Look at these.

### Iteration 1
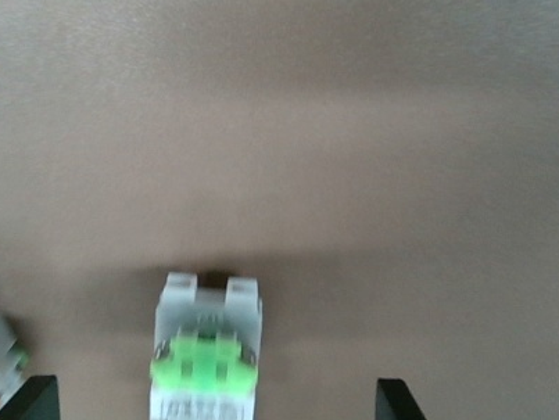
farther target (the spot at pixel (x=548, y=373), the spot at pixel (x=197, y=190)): the spot at pixel (x=548, y=373)
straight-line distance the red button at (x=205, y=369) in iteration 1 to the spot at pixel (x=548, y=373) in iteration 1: 0.139 meters
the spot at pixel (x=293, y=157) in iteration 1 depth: 0.186 meters

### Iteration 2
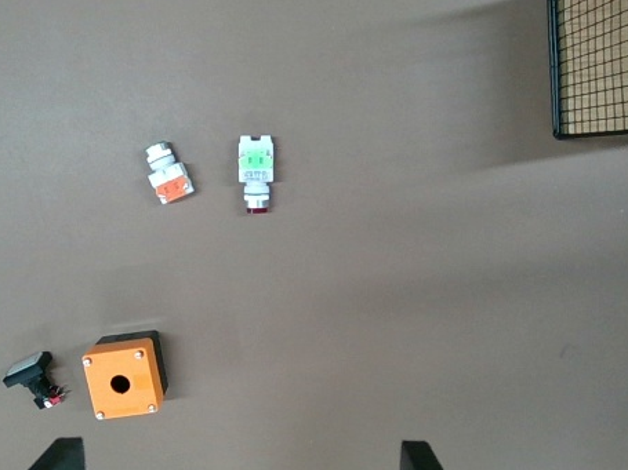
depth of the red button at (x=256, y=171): 0.572 meters
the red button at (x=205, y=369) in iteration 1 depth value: 0.182 meters
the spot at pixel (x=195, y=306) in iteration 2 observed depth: 0.617 meters
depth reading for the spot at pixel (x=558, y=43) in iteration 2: 0.598 meters
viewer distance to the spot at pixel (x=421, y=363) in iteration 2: 0.648 meters
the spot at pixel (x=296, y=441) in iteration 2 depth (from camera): 0.651 meters
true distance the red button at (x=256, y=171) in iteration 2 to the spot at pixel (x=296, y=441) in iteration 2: 0.337 meters
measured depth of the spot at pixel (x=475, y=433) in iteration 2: 0.668 meters
